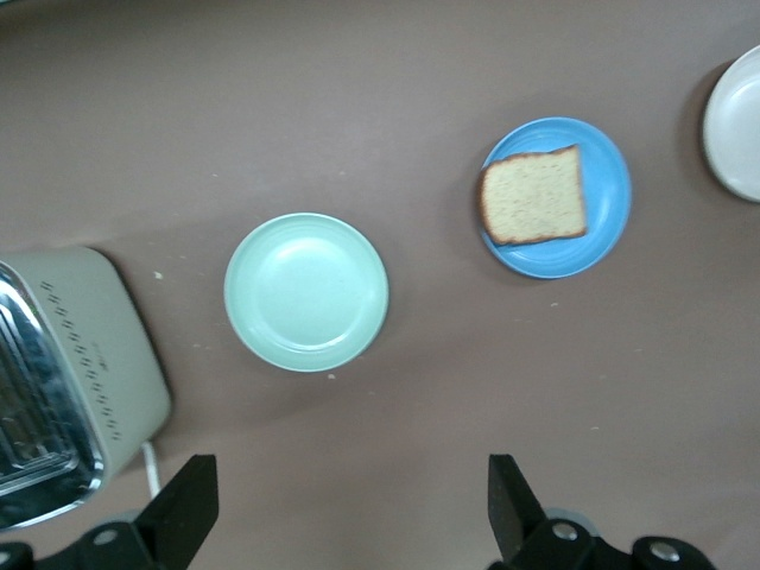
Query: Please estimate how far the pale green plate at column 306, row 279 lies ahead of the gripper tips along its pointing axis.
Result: about 42.6 cm
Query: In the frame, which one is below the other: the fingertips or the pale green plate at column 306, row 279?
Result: the fingertips
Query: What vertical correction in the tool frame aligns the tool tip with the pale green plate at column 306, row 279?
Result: up: 3.8 cm
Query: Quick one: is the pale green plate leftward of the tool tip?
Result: yep
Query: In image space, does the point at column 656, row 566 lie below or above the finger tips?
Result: below
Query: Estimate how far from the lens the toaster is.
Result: about 42.6 cm
